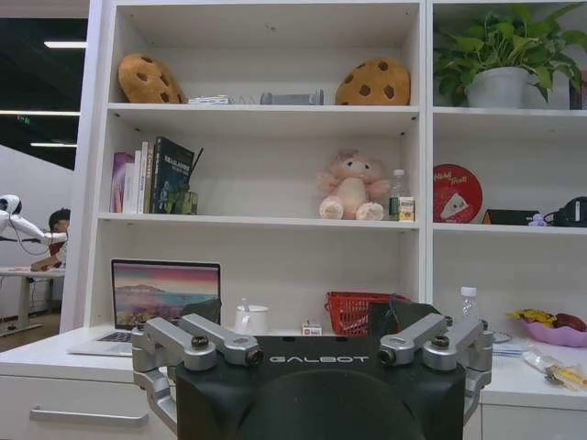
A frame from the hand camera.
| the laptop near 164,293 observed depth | 0.970 m. |
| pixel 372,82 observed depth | 1.186 m. |
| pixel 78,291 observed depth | 1.319 m. |
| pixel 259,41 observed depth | 1.323 m. |
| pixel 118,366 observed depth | 0.731 m. |
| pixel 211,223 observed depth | 1.102 m. |
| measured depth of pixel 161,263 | 0.956 m. |
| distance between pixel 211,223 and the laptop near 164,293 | 0.253 m. |
